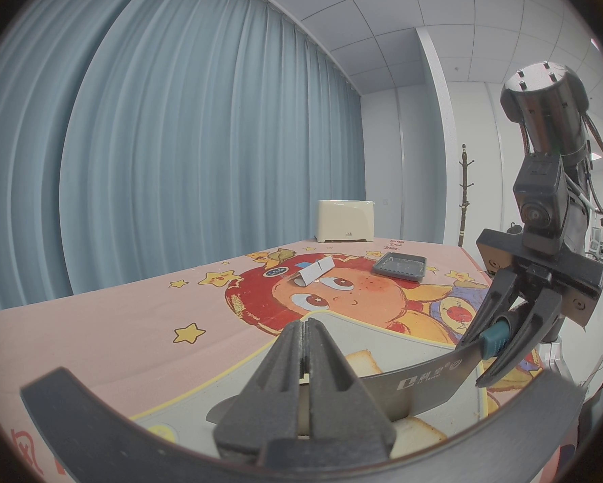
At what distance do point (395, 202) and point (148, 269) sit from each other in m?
3.130

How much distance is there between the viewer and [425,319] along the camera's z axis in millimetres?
197

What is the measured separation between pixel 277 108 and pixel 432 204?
8.330 ft

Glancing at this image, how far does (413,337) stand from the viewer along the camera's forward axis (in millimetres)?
163

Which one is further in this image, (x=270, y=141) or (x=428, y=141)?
(x=428, y=141)

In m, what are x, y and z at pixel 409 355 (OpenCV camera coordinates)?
(0.099, 0.106, 0.131)

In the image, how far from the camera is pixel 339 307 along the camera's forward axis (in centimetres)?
23.6

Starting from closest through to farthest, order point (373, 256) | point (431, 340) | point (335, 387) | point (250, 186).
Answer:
point (335, 387)
point (431, 340)
point (373, 256)
point (250, 186)

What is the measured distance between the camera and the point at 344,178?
6.902 ft

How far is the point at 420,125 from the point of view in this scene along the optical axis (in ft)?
6.950

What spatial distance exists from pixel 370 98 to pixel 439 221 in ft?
7.955

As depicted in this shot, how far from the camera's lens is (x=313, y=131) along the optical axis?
1445 millimetres

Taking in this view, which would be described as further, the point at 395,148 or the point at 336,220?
the point at 395,148

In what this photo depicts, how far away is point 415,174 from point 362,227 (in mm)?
2526

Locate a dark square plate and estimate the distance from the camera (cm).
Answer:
(399, 266), 35.9 cm

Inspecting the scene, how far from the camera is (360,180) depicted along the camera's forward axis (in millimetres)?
2670

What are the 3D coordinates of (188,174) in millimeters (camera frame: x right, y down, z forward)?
(-528, -307, 698)

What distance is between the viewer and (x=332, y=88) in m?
1.672
